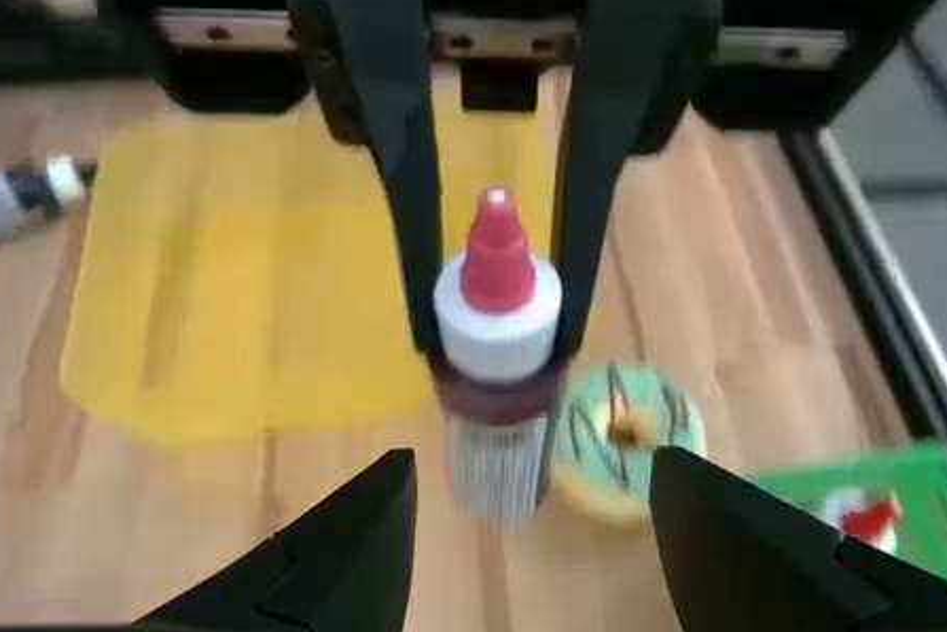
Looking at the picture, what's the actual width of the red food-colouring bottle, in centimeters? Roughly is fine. That'd be about 2 centimetres.
